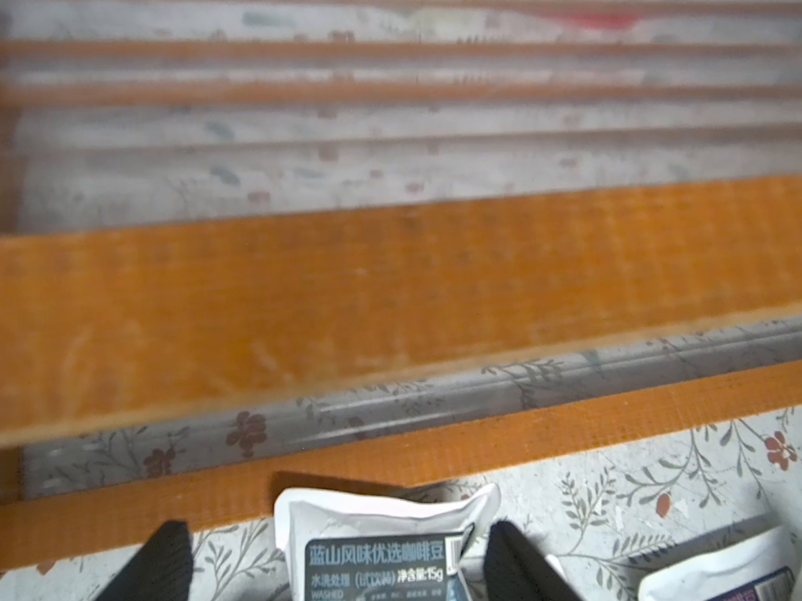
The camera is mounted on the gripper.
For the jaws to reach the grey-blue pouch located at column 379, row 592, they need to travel 17mm to the right, 89mm down and 43mm forward.
